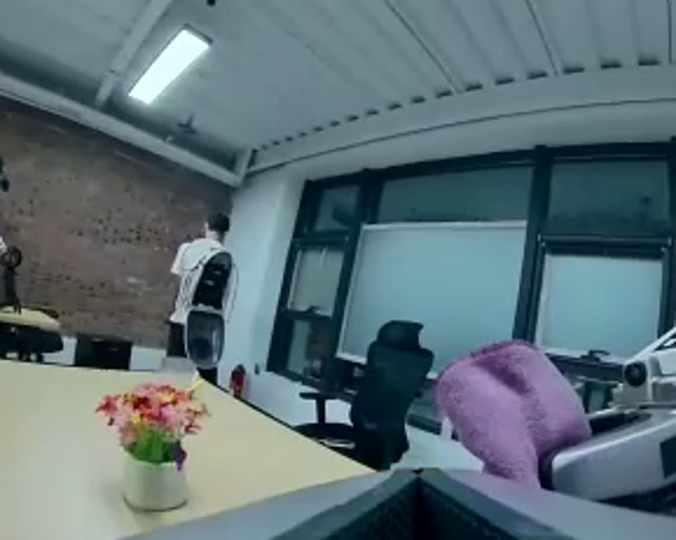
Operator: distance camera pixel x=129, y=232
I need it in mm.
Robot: The z-distance from the camera to pixel x=129, y=232 is 3919 millimeters.
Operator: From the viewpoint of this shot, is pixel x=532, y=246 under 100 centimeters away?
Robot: No
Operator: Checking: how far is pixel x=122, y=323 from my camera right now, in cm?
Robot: Along the camera's viewing axis, pixel x=122, y=323 is 385.5 centimeters out.
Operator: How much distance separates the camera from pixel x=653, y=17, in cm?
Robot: The z-distance from the camera to pixel x=653, y=17 is 122.5 centimeters.
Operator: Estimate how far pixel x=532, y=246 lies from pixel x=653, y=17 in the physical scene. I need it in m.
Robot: The real-world distance between pixel x=653, y=17 and pixel x=532, y=246 is approximately 1.621 meters.
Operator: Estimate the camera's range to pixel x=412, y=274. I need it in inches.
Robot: Seen from the camera, pixel x=412, y=274 lies at a depth of 116.6 inches.
